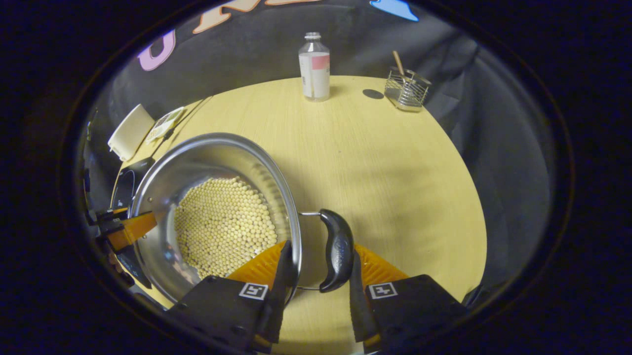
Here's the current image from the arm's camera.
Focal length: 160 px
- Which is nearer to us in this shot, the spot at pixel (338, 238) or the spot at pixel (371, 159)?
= spot at pixel (338, 238)
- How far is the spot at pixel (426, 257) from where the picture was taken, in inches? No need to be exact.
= 6
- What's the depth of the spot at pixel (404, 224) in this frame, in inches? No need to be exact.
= 7
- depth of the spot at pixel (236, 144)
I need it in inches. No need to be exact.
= 6
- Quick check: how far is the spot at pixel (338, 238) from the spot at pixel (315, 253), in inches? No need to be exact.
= 3
